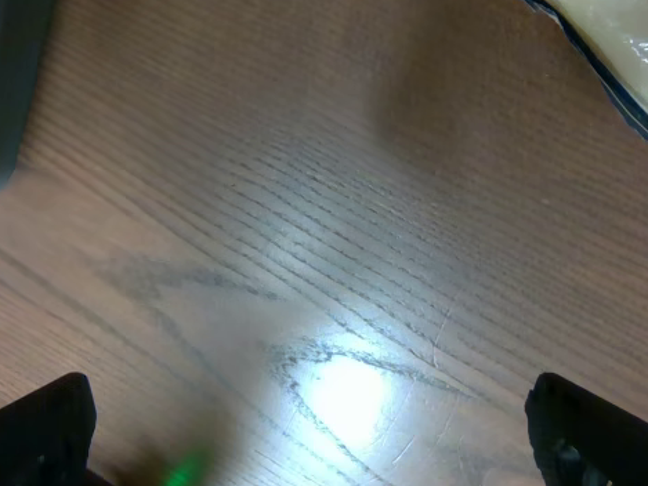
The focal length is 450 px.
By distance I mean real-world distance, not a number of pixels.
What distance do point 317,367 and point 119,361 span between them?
0.123 m

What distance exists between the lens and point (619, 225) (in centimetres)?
18.6

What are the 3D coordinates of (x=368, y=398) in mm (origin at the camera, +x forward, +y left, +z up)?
(234, -23, -81)

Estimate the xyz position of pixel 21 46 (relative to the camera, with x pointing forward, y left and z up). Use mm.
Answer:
(200, 140, 91)

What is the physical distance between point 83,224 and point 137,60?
0.095 metres

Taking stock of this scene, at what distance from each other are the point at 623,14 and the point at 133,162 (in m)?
0.209

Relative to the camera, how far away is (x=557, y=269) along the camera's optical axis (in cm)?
19.6

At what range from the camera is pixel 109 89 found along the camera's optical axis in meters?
0.217

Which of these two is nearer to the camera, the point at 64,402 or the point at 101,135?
the point at 64,402

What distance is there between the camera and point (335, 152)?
203 millimetres

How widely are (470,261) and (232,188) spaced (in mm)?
116

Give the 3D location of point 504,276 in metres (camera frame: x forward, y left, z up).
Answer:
(0.202, -0.080, -0.015)

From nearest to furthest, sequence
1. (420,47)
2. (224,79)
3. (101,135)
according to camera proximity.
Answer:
(420,47)
(224,79)
(101,135)

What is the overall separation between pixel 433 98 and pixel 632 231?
97 millimetres

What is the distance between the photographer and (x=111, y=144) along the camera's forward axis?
0.740ft

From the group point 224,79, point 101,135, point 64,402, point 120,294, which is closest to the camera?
point 64,402

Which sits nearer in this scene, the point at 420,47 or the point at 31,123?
the point at 420,47

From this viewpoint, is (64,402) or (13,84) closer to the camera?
(64,402)

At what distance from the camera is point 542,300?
20.2 centimetres

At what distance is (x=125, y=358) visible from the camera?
0.862ft

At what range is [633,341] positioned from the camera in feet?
0.649

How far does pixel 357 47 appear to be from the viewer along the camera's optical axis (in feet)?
0.618
